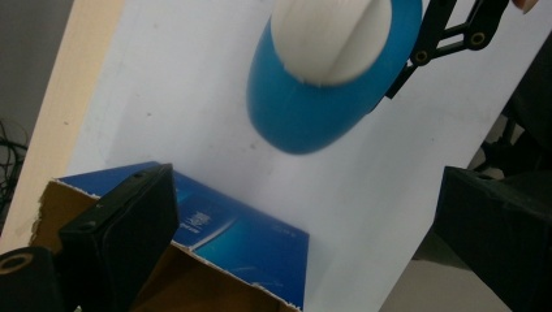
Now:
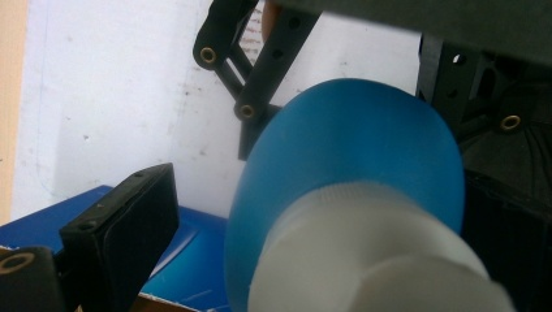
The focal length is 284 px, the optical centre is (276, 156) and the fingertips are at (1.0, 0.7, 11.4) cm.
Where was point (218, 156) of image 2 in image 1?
[266, 152]
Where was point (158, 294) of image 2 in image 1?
[210, 259]
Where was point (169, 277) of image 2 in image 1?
[218, 248]
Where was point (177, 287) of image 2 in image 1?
[226, 258]
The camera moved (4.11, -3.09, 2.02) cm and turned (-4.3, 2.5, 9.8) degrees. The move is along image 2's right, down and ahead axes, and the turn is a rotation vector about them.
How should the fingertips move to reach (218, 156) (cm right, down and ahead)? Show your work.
Same point in image 1: (266, 152)
Lens distortion: small
Without the rotation = (266, 152) rotated by (4.3, -2.5, -9.8) degrees = (251, 134)
Parallax in x = 251 − 218 = 33 px
Pixels from centre = 251 − 276 = -25 px
Depth = (focal length × move right − pixels from centre × move ahead) / parallax = (284 × 4.11 − (-25) × 2.02) / 33 = (1167.24 − (-50.5)) / 33 = 1217.74 / 33 = 36.9 cm
Right of the camera = (x − centre x) × depth / focal length = (218 − 276) × 36.9 / 284 = -7.5 cm
Down from the camera = (y − centre y) × depth / focal length = (156 − 156) × 36.9 / 284 = 0.0 cm
Offset = (right, down, depth) − fingertips = (-7.5, 0.0, 36.9) − (1.0, 0.7, 11.4) = (-8.5, -0.7, 25.5) cm
Is that point where the fingertips would close? no
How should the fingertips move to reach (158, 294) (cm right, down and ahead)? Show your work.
Same point in image 1: (210, 259)
Lens distortion: small
Without the rotation = (210, 259) rotated by (4.3, -2.5, -9.8) degrees = (215, 247)
Parallax in x = 215 − 158 = 57 px
Pixels from centre = 215 − 276 = -61 px
Depth = (focal length × move right − pixels from centre × move ahead) / parallax = (284 × 4.11 − (-61) × 2.02) / 57 = (1167.24 − (-123.22)) / 57 = 1290.46 / 57 = 22.6 cm
Right of the camera ≈ -9.5 cm
Down from the camera ≈ 11.1 cm
Offset = (right, down, depth) − fingertips = (-9.5, 11.1, 22.6) − (1.0, 0.7, 11.4) = (-10.5, 10.4, 11.2) cm
Is that point where the fingertips would close? no
